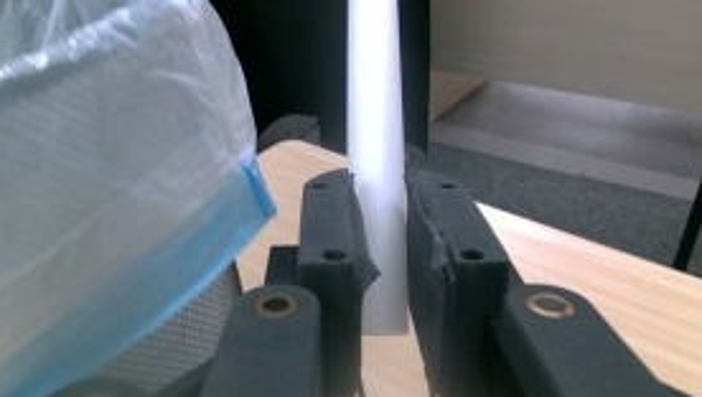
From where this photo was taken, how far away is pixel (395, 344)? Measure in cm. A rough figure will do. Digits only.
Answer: 39
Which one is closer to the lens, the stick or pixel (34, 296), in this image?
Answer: stick
